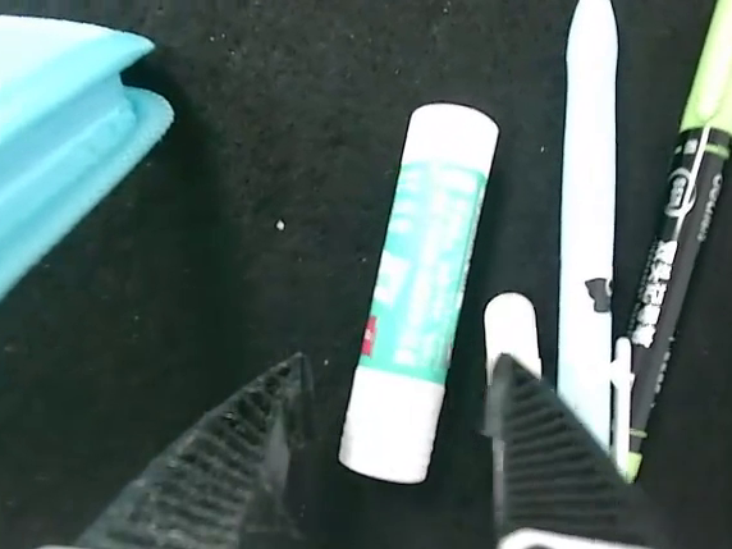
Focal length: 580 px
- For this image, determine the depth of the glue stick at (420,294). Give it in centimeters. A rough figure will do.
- Approximately 13 cm.
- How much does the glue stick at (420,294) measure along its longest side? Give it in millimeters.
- Approximately 88 mm.
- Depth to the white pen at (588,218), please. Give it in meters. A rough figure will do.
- Approximately 0.14 m.
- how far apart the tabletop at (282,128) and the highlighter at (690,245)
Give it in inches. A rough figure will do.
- Approximately 4 in.
